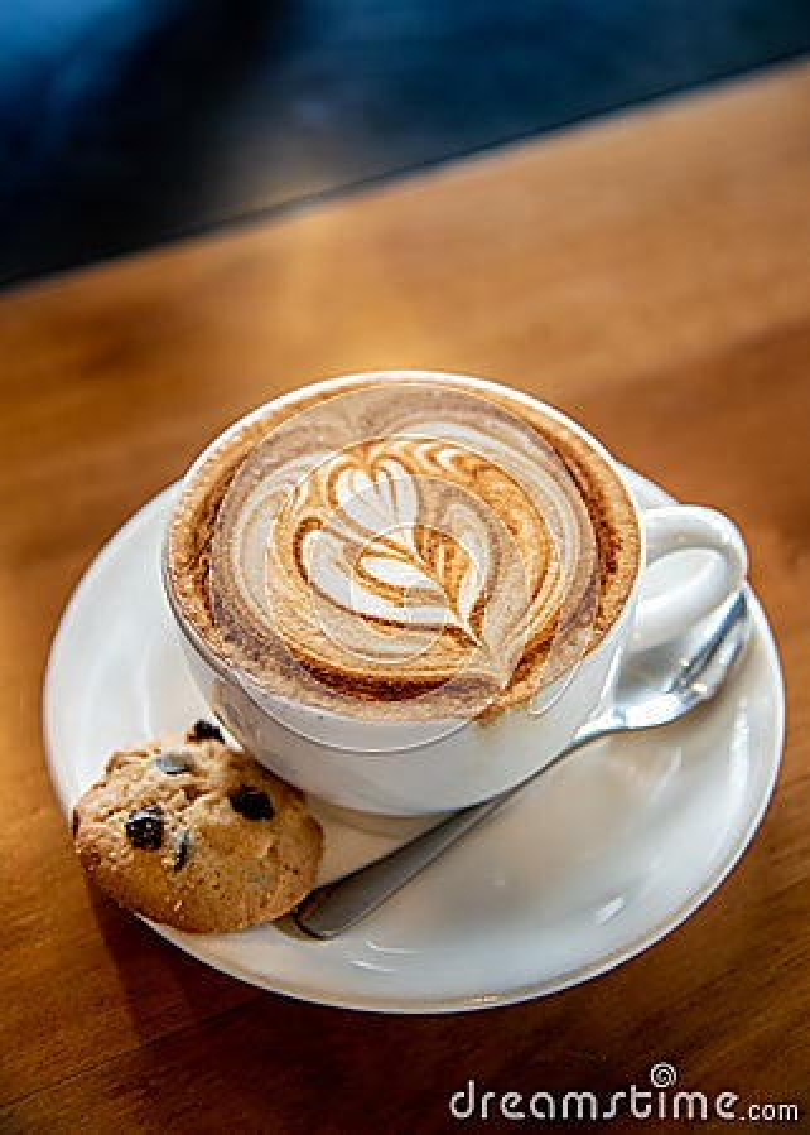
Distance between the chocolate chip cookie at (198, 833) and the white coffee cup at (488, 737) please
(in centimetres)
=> Approximately 6.1 cm
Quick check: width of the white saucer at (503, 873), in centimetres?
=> Approximately 14.3 cm
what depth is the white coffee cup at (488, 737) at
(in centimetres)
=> Approximately 41.7 cm
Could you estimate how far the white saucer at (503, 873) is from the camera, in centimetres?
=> Approximately 44.3 cm
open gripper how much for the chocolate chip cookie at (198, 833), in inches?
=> Approximately 1.9 in
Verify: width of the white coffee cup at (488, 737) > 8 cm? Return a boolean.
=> True
